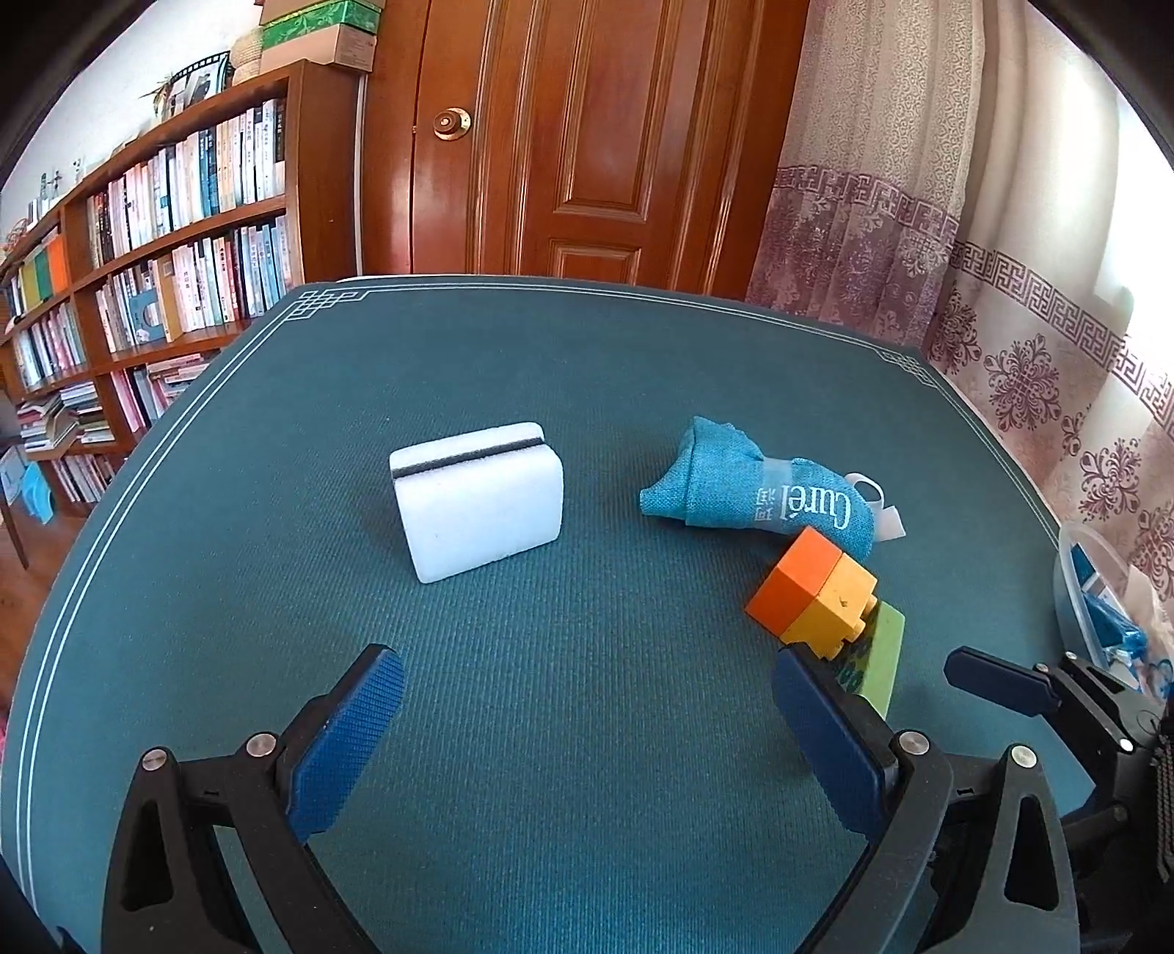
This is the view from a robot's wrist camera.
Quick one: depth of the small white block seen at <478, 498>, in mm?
150 mm
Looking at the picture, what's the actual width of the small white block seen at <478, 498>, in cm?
5.8 cm
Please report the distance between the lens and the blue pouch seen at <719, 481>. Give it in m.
0.175 m
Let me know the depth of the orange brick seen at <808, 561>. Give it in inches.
6.1 in
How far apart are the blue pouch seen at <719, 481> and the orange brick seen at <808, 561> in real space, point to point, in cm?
4.8 cm
